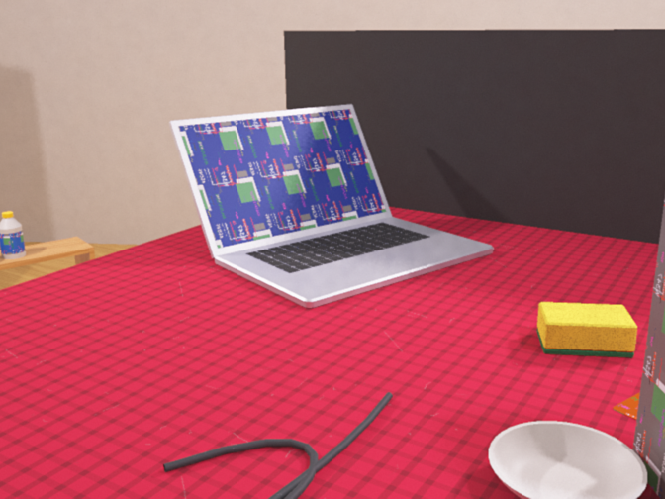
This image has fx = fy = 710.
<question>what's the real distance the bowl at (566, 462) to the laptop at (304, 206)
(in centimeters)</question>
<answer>66.9 centimeters</answer>
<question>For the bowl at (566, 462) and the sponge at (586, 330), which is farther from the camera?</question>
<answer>the sponge</answer>
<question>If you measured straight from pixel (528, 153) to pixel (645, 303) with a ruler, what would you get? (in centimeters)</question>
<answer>38.2 centimeters</answer>
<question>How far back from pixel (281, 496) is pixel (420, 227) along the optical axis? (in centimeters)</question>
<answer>64.2 centimeters</answer>
